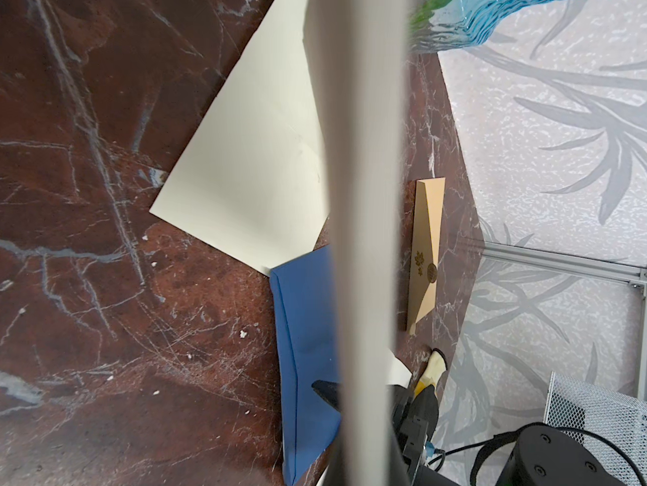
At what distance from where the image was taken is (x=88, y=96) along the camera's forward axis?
176mm

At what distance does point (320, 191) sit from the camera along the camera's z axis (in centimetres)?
30.9

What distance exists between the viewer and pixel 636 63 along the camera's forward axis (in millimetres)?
376

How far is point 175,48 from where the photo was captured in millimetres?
200

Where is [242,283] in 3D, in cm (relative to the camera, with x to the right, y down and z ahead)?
(-5.8, 2.8, 26.2)

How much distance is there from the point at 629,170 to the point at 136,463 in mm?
733

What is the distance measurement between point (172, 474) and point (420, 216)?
36.9 centimetres

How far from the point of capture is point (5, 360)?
0.17 metres

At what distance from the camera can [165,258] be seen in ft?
0.71

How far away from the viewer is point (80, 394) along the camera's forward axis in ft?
0.64

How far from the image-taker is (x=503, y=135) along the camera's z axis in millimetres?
567

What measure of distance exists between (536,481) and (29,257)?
11.00 inches

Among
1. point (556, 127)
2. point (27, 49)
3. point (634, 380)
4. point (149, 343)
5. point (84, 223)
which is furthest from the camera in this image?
point (634, 380)

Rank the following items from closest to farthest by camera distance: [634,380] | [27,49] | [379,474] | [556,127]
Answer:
[379,474], [27,49], [556,127], [634,380]

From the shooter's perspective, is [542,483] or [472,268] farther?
[472,268]

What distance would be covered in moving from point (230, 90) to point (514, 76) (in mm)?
447

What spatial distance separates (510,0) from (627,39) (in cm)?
27.3

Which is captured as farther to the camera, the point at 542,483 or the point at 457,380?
the point at 457,380

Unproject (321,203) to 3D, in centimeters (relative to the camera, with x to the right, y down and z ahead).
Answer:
(0.0, -3.4, 31.3)

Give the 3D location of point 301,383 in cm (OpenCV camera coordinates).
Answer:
(-1.9, 12.8, 33.2)

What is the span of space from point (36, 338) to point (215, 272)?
9.2 centimetres

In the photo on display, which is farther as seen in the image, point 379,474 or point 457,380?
point 457,380

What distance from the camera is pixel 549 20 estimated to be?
0.39 m
